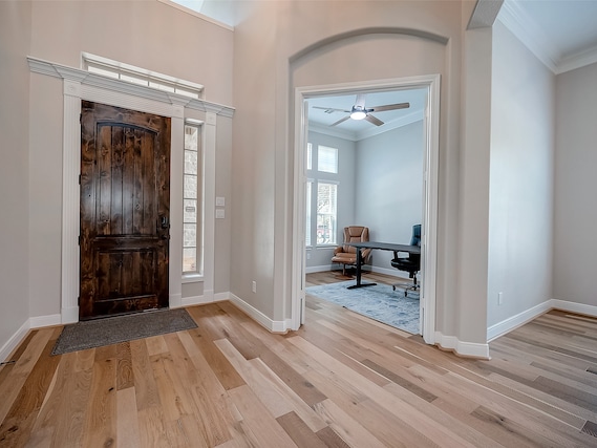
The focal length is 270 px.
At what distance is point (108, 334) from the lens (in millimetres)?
2629

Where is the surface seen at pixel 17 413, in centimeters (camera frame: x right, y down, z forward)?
(-163, 110, 152)

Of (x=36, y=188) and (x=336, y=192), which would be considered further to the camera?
(x=336, y=192)

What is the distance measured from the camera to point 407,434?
1.49m

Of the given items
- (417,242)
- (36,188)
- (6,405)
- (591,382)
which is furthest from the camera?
(417,242)

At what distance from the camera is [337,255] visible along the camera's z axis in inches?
246

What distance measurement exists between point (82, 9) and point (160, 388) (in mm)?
3941

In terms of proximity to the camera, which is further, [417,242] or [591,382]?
[417,242]

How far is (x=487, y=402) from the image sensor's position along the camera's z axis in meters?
1.79

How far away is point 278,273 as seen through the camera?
282 cm

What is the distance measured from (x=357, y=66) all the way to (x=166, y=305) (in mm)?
3536

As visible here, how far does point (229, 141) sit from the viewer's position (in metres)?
3.84

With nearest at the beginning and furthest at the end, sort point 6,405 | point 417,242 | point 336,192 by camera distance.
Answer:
point 6,405, point 417,242, point 336,192

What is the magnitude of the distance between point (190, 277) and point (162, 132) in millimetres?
1899

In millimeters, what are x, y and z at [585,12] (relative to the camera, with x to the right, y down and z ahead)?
(3040, -2248, 2970)

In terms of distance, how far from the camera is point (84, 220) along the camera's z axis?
2.94 m

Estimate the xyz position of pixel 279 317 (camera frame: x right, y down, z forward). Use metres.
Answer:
(-0.20, 0.97, 2.81)

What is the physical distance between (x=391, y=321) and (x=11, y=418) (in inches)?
127

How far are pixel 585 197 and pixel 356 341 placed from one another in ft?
12.1

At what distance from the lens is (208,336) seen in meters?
2.66

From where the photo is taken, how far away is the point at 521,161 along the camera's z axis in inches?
125

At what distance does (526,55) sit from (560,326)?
3.18 meters

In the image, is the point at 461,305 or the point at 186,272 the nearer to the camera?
the point at 461,305
